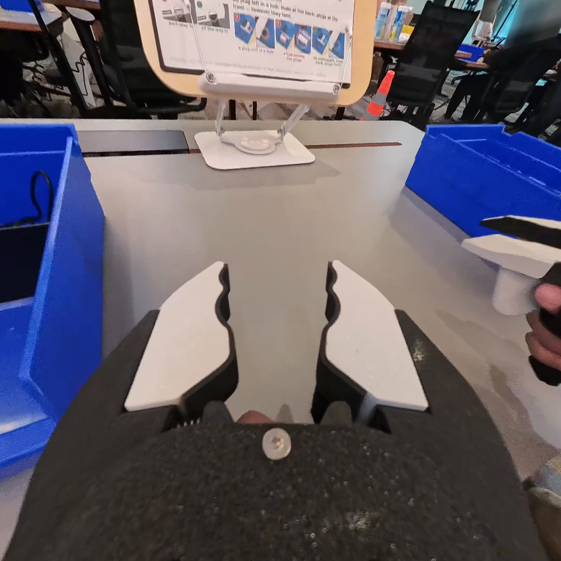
* **farthest of the point at (92, 262) and the point at (390, 355):** point at (92, 262)
* **farther object (the point at (127, 349) | the point at (238, 209)):** point at (238, 209)
* **the point at (277, 253) depth (mm):** 307
* **camera range to the point at (338, 318) (mm):** 86
* **range to the point at (403, 306) (mm):** 275
